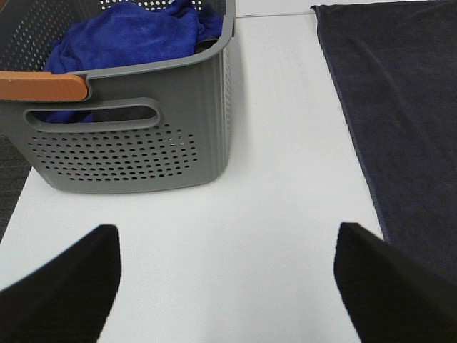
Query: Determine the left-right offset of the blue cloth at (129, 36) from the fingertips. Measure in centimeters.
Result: 12.3 cm to the left.
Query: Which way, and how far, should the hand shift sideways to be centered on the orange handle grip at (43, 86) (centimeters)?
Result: 14.4 cm to the left.
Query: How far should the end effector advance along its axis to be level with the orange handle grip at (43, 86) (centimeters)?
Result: 18.5 cm.
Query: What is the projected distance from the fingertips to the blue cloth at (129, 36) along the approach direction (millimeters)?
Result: 393 mm.
